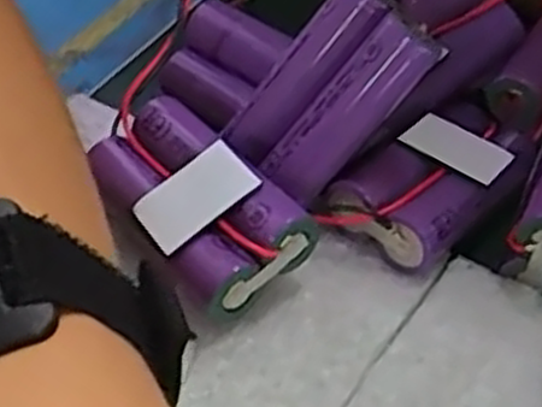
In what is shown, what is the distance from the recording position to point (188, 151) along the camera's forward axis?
254 millimetres

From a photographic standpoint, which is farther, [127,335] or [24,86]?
[24,86]

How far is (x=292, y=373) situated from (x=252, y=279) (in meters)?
0.025

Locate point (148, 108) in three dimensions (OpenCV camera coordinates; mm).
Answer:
(-36, -28, 271)

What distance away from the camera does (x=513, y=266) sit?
0.257 meters

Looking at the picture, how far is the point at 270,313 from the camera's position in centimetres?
24.4

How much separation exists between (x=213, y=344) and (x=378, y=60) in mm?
84

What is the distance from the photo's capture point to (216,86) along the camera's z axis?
0.301m

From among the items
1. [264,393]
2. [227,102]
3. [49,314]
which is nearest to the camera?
[49,314]

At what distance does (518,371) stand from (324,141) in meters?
0.078

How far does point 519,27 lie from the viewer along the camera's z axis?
0.954ft

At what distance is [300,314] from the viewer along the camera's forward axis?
0.244 m

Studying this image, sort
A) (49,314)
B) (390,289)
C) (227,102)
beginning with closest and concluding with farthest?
(49,314)
(390,289)
(227,102)

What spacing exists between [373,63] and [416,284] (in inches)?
2.44

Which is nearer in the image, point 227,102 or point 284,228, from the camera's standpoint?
point 284,228

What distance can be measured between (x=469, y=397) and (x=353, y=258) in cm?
5.1

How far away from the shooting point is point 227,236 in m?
0.235

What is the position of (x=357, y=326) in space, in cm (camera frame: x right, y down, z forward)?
(2.2, 3.2, 24.2)

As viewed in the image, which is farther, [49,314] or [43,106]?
[43,106]

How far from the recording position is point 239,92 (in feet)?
0.977

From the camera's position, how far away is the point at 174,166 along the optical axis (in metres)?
0.254

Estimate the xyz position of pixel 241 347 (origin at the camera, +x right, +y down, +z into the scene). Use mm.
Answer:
(-7, 36, 238)
